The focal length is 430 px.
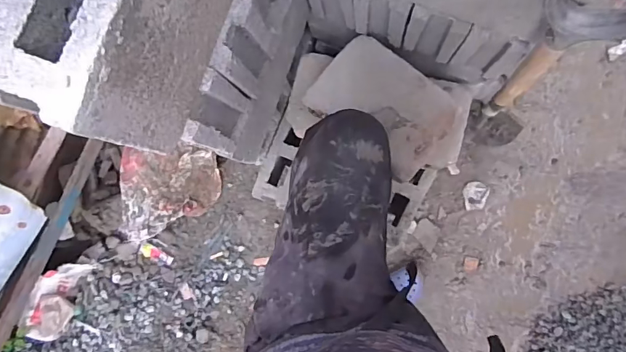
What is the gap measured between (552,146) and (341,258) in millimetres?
1129

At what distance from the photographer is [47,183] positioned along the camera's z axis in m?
1.19

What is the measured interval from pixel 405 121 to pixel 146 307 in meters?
1.02

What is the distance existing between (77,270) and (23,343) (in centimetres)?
26.9

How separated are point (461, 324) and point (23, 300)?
134.0 cm

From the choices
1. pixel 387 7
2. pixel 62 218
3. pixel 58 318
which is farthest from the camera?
pixel 58 318

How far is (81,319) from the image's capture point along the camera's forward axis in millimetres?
1384

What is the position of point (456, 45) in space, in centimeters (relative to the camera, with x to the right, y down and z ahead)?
(25.3, -23.1, 75.5)

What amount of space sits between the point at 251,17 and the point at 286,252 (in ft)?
1.03

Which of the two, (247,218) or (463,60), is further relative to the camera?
(247,218)

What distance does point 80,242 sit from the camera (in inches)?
58.51

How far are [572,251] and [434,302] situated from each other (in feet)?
1.53

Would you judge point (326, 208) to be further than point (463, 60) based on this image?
No

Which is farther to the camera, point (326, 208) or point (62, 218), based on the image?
point (62, 218)

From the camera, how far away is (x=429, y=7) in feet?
2.22

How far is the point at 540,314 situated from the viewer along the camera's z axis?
1.36m

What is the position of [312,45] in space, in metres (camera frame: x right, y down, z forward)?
(-0.001, -0.338, 1.105)

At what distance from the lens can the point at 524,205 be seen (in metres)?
1.41

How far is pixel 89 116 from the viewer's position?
13.74 inches

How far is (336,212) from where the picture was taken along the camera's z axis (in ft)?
1.95

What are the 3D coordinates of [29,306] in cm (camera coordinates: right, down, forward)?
(-89.7, 41.3, 138.0)

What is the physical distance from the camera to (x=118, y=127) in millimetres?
394

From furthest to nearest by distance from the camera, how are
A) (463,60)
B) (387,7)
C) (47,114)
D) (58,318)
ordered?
(58,318) > (463,60) > (387,7) > (47,114)
